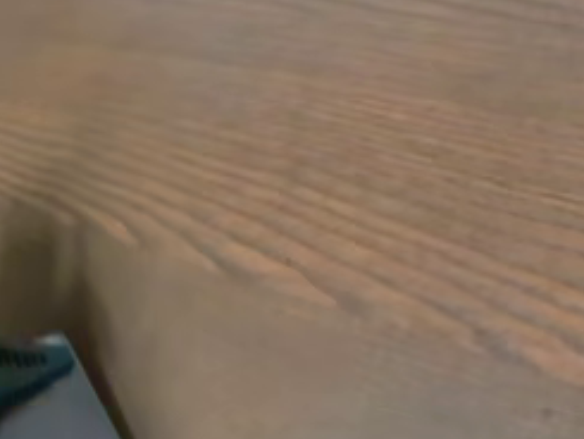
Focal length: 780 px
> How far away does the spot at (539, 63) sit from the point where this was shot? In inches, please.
16.9 in
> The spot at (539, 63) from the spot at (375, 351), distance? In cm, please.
18.6 cm
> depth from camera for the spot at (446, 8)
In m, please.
0.476 m
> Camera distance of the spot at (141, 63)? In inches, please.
23.3 in
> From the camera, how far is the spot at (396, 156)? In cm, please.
45.1 cm
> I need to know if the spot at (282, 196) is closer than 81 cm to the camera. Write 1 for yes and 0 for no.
1
